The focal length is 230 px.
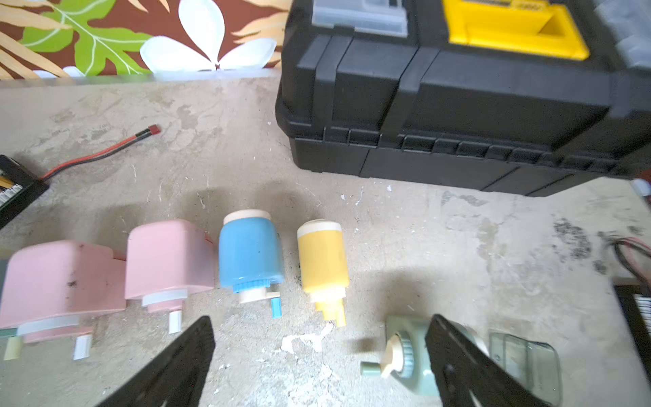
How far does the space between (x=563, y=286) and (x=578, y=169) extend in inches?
6.17

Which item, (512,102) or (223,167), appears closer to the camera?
(512,102)

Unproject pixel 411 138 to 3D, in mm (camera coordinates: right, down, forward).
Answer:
(92, -59, 237)

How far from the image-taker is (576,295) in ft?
0.99

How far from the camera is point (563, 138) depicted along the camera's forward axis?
8.95 inches

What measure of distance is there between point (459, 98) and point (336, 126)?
0.11 m

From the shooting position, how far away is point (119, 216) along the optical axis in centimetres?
29.6

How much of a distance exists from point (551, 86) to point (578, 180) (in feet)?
0.59

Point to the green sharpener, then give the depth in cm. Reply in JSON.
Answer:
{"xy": [406, 355], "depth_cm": 19.6}

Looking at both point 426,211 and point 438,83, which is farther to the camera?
point 426,211

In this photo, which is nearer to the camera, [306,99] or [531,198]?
[306,99]

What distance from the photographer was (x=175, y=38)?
0.37 meters

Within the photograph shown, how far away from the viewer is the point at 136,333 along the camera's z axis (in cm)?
25.1

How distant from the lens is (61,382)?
9.13 inches

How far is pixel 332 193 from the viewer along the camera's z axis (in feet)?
1.08

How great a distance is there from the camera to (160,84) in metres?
0.38

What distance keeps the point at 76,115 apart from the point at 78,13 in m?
0.13

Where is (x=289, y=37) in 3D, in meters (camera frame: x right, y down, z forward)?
(-0.028, -0.128, 0.192)
